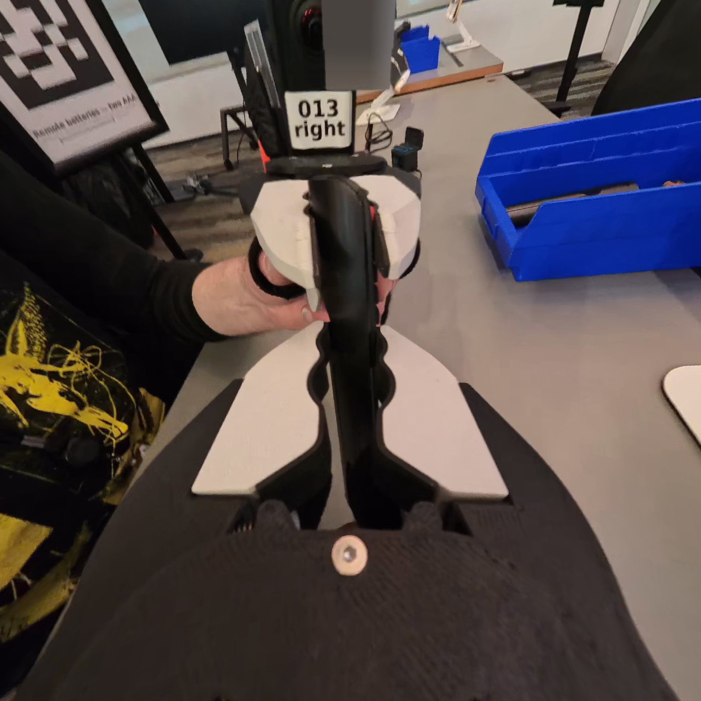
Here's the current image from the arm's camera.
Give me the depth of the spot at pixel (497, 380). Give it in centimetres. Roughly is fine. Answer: About 28 cm from the camera.
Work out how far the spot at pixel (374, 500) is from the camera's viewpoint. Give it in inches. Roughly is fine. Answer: 6 in from the camera.
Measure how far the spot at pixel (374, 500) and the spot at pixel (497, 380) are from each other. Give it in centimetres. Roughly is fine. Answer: Around 18 cm, point to point.
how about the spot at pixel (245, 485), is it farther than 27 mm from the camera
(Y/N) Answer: Y
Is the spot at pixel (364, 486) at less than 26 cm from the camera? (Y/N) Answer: Y
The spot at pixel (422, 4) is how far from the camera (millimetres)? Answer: I'd say 3409 mm.
